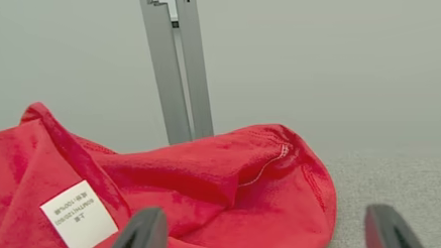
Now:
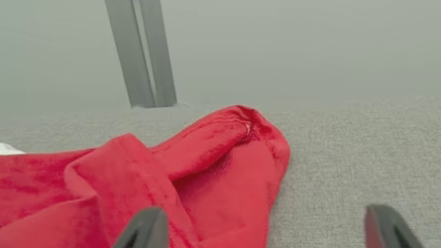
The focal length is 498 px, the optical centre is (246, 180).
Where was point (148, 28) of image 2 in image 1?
[190, 75]
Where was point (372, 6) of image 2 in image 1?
[411, 54]
